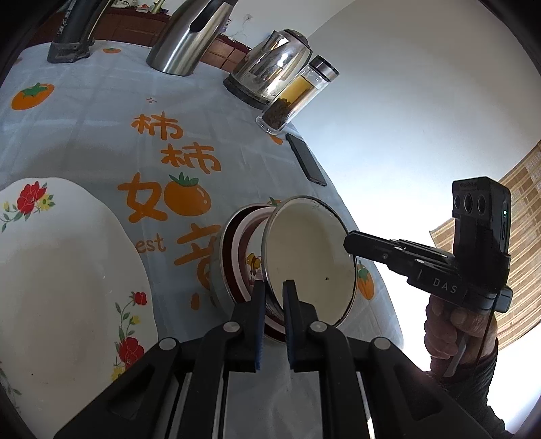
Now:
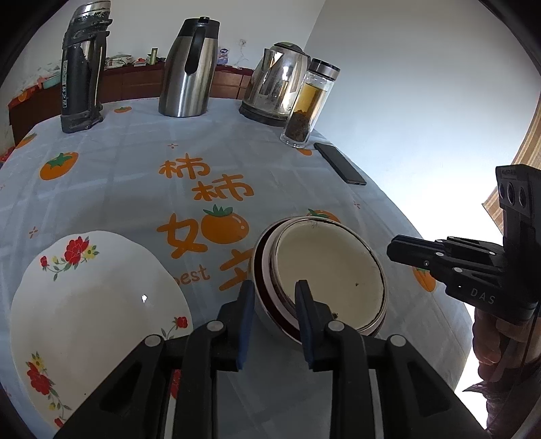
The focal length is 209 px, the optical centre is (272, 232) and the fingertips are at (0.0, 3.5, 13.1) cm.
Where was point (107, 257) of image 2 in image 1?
[63, 211]
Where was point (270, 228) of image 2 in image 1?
[242, 210]
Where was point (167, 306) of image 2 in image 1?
[124, 279]
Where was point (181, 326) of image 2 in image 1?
[140, 303]
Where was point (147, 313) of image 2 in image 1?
[100, 283]
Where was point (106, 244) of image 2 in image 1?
[65, 196]
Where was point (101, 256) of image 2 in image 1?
[57, 209]
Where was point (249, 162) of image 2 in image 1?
[222, 137]
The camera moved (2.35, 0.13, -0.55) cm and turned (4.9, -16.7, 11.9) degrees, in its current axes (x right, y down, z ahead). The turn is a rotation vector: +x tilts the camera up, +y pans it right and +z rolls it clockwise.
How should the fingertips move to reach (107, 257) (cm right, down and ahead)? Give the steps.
In image 1: (63, 211)
Lens distortion: too large to triangulate
Depth ≈ 13.0 cm
Right of the camera ≈ -13.6 cm
Down from the camera ≈ 2.0 cm
Offset = (right, down, depth) − fingertips = (-13.6, 2.0, 13.0) − (0.0, 3.5, 13.1) = (-13.6, -1.5, -0.1) cm
If I closed now, would that point be between the fingertips? no
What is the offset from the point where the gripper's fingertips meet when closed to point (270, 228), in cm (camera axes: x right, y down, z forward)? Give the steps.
In image 1: (242, 210)
Lens distortion: small
Without the rotation = (242, 210) rotated by (-4.9, 16.7, -11.9) degrees = (301, 228)
Parallax in x = 301 − 270 = 31 px
Pixels from centre = 301 − 272 = 29 px
Depth = (focal length × move right − pixels from centre × move ahead) ÷ parallax = (209 × 2.35 − 29 × (-0.55)) ÷ 31 = (491.15 − (-15.95)) ÷ 31 = 507.1 ÷ 31 = 16.4 cm
Right of the camera = (x − centre x) × depth ÷ focal length = (270 − 272) × 16.4 ÷ 209 = -0.2 cm
Down from the camera = (y − centre y) × depth ÷ focal length = (228 − 232) × 16.4 ÷ 209 = -0.3 cm
Offset = (right, down, depth) − fingertips = (-0.2, -0.3, 16.4) − (0.0, 3.5, 13.1) = (-0.2, -3.8, 3.3) cm
If I closed now, would that point be between the fingertips? no
